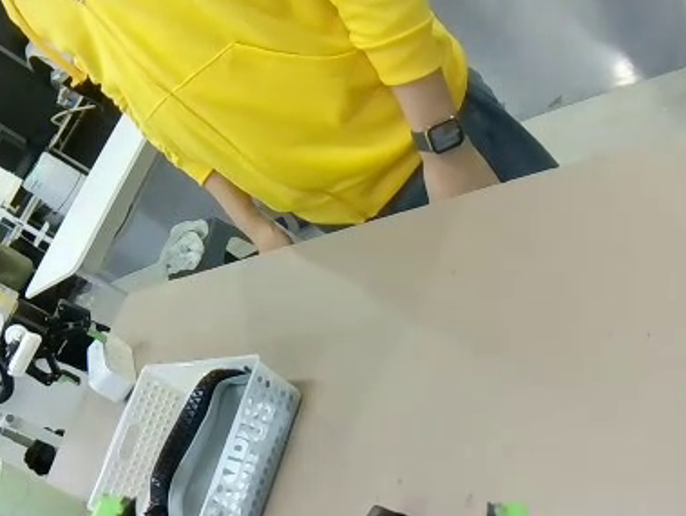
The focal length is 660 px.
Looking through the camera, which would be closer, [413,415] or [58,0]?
[413,415]

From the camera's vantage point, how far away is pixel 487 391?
0.526m

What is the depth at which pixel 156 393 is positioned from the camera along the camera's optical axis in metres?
0.872

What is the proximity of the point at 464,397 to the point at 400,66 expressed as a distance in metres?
0.350

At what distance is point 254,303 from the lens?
2.961 feet

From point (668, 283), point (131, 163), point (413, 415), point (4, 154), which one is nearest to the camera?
point (668, 283)

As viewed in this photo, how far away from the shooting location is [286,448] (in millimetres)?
678

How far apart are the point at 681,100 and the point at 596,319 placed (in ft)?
4.600

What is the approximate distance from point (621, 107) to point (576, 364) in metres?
1.508

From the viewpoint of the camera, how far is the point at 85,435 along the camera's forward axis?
43.96 inches

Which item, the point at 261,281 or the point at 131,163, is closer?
the point at 261,281

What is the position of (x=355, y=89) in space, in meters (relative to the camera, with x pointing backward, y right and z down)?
(-0.749, 0.017, -0.196)

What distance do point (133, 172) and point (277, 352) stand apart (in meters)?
1.303

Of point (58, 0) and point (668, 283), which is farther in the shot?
point (58, 0)

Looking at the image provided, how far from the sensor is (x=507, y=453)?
1.566 feet

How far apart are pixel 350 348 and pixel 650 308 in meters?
0.332

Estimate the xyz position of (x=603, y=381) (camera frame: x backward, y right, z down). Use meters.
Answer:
(-0.451, 0.192, 0.086)

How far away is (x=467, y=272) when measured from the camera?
0.621 m

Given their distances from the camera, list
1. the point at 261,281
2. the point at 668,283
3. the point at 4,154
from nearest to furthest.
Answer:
the point at 668,283 < the point at 261,281 < the point at 4,154

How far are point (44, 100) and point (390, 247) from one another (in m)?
4.742

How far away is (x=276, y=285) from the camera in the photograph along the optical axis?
88.5 centimetres

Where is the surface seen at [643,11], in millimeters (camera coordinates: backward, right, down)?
(-1868, 974, -796)

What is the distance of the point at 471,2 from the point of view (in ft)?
8.790
